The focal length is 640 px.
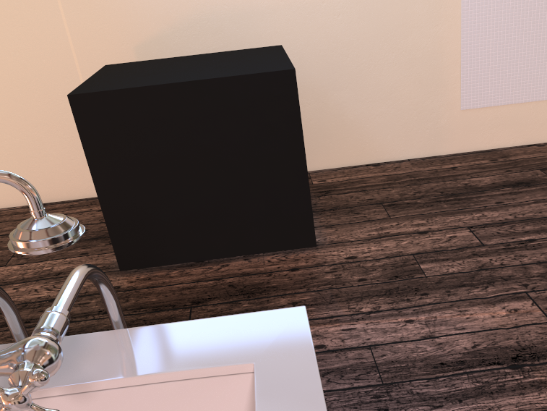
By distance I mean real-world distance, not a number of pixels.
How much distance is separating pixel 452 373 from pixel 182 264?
1349 mm

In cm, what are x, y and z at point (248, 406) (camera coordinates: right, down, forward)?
(-4, 29, 90)

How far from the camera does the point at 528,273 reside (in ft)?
7.75

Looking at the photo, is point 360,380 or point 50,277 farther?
point 50,277

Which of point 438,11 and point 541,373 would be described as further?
point 438,11

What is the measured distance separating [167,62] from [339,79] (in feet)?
3.39

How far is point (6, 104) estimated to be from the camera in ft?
11.8

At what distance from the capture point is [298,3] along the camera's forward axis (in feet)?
11.5

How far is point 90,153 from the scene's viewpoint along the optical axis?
2.59 meters

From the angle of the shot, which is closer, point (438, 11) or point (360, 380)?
point (360, 380)

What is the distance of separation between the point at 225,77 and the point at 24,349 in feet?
6.39

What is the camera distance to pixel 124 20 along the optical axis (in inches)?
137

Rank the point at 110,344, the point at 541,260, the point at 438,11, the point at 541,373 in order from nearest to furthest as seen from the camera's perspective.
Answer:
1. the point at 110,344
2. the point at 541,373
3. the point at 541,260
4. the point at 438,11

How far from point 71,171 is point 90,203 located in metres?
0.22

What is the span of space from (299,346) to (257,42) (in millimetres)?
2863

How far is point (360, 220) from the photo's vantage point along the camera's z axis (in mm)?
3039

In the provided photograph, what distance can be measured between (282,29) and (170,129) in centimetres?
125

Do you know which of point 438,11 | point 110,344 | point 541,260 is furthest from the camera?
point 438,11

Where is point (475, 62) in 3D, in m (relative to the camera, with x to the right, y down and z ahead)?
(1.14, -0.81, 3.64)

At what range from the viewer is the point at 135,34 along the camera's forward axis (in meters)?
3.51

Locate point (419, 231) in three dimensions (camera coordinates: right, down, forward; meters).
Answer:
(0.65, 0.11, 2.84)

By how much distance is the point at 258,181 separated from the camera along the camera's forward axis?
268 cm

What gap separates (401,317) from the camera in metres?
2.18
